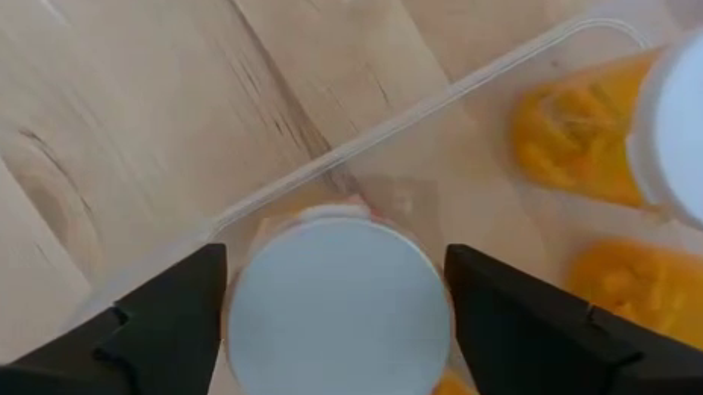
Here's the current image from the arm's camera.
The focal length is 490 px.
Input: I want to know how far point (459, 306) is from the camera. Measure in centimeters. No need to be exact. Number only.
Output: 10
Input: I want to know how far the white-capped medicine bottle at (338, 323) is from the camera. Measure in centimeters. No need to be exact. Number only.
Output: 8
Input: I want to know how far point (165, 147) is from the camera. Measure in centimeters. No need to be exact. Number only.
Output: 15
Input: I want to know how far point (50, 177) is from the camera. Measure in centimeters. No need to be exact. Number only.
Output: 15
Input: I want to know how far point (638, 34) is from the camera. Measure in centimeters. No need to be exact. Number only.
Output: 18
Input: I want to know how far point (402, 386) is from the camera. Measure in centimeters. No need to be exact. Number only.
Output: 9
